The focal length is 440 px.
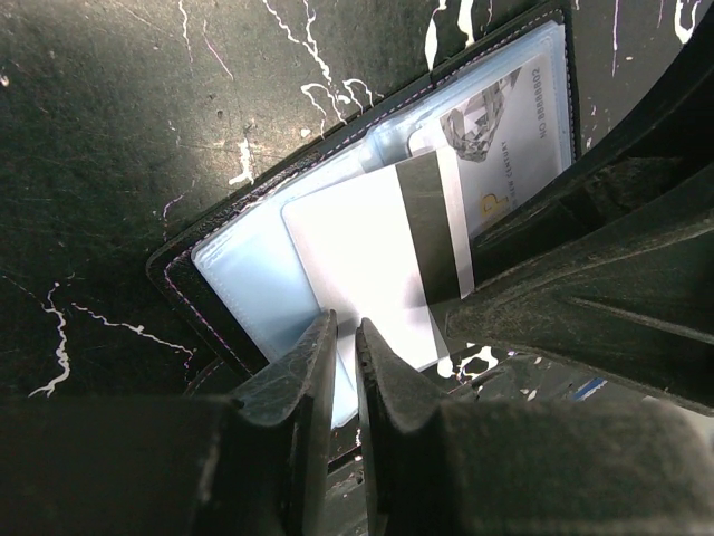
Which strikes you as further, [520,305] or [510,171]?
[510,171]

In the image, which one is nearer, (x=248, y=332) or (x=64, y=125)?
(x=64, y=125)

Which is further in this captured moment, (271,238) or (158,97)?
(271,238)

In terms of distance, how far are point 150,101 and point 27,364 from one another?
7.4 cm

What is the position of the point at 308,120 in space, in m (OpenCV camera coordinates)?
(-0.011, -0.042, 0.123)

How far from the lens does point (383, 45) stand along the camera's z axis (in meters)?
0.12

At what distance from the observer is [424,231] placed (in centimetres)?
14.0

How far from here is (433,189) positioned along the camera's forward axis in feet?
0.44

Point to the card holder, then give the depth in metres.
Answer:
[245, 257], 0.127 metres

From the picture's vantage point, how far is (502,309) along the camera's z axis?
129mm

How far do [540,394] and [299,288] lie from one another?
199 mm

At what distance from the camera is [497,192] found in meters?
0.15

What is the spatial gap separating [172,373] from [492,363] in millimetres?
156

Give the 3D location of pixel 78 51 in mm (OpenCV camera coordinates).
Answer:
(-57, -46, 92)

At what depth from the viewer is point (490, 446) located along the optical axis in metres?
0.03

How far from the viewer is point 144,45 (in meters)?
0.10

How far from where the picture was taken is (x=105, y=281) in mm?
113

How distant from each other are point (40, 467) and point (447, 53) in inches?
5.68
